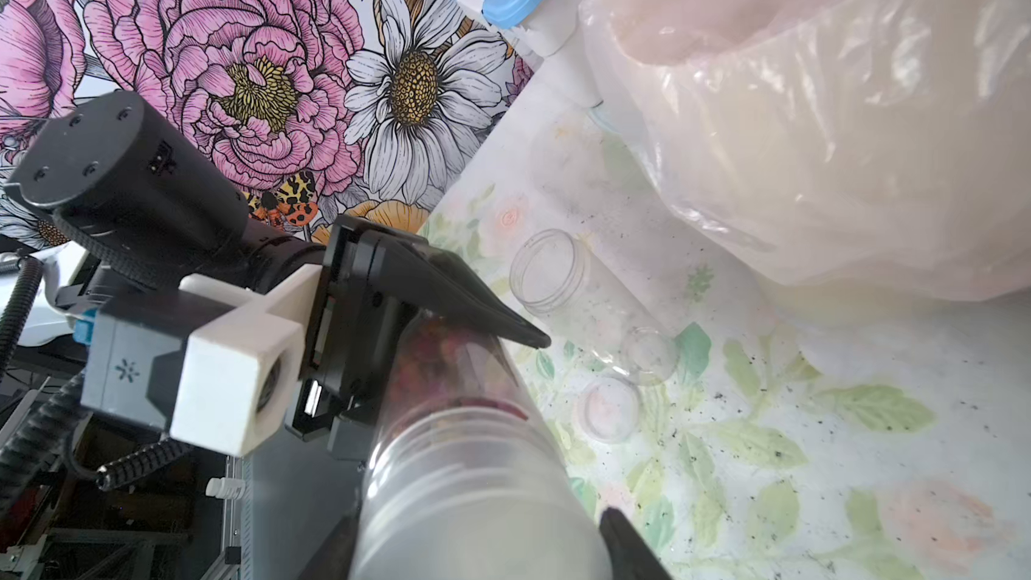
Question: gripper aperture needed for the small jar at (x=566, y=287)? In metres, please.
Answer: Something like 0.053 metres.

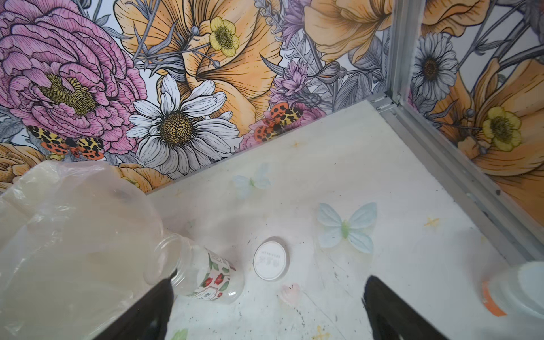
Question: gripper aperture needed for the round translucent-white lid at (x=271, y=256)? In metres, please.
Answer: Something like 0.062 metres.

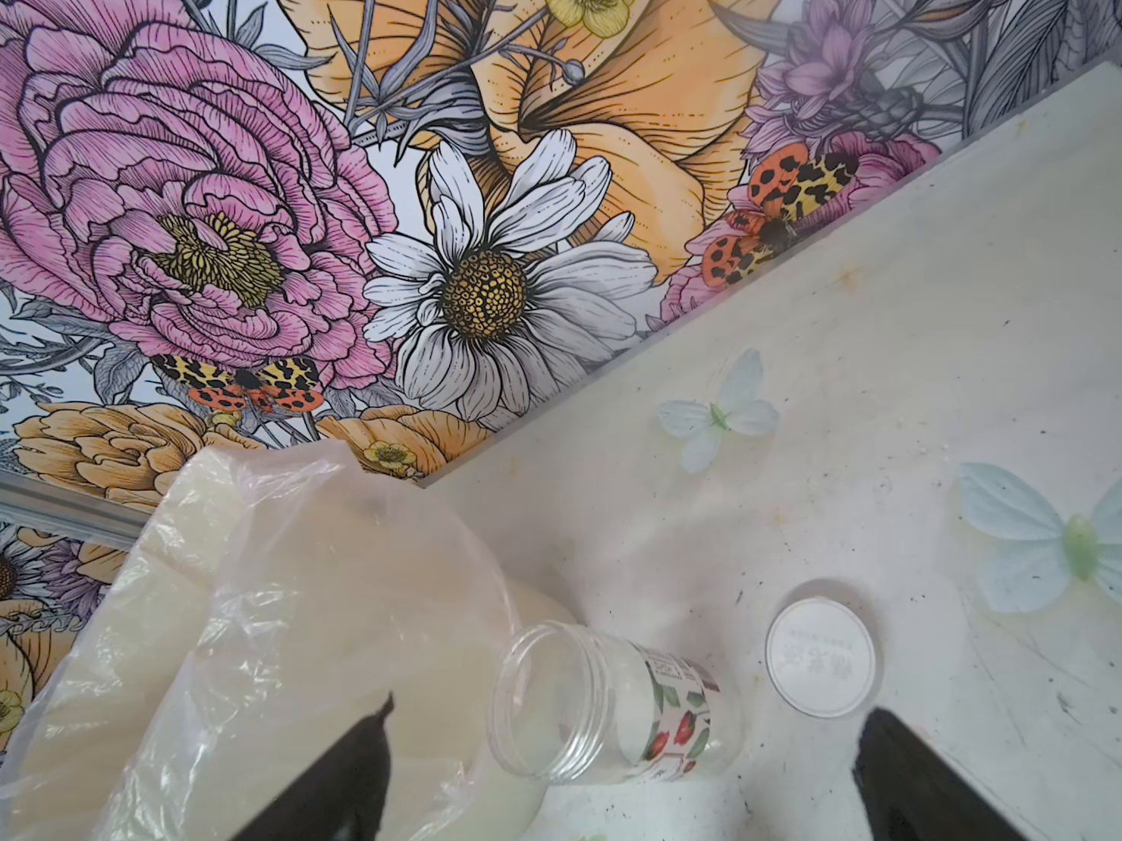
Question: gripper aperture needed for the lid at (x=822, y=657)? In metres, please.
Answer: Something like 0.065 metres.

